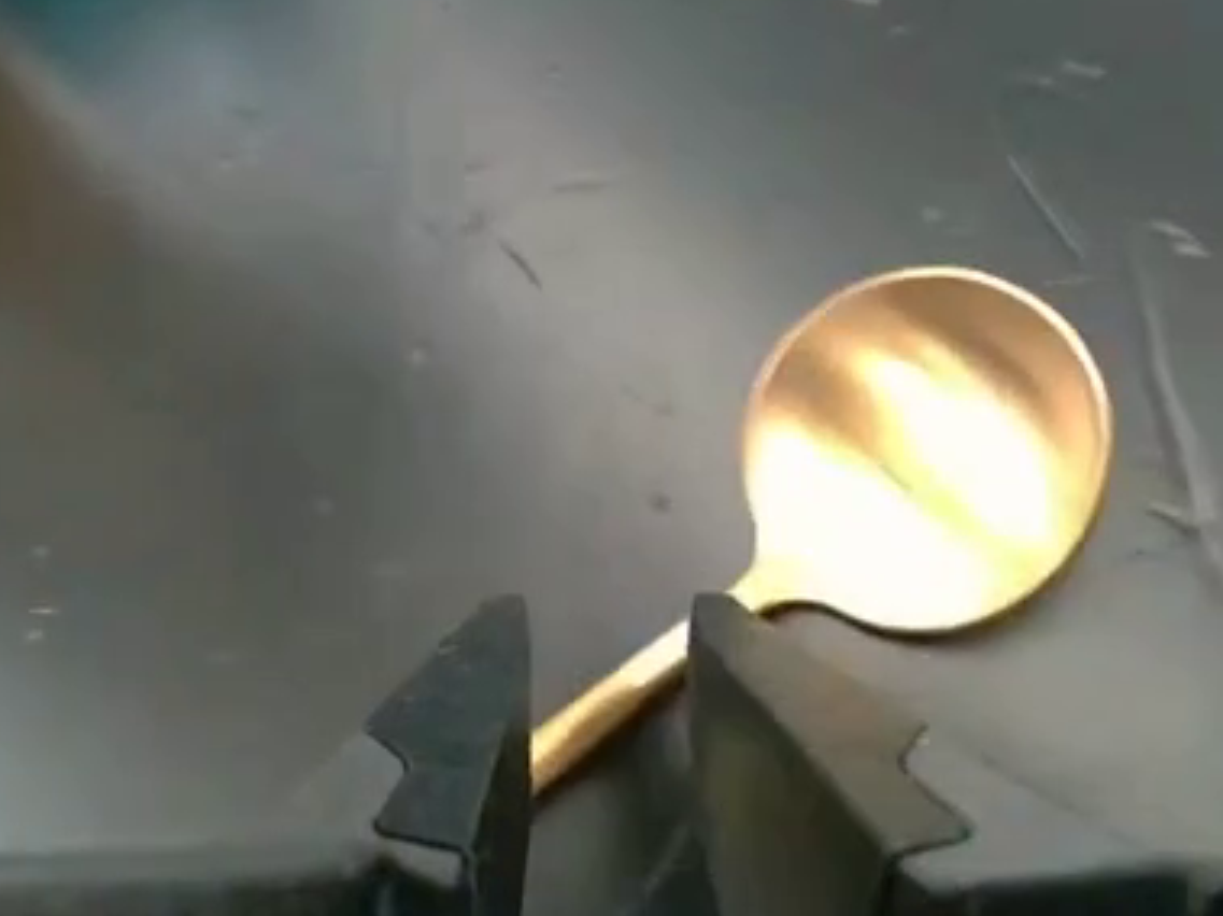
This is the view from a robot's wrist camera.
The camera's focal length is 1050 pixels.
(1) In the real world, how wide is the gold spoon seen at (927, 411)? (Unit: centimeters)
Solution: 4.1
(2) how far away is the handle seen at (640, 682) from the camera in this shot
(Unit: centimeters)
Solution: 12.7
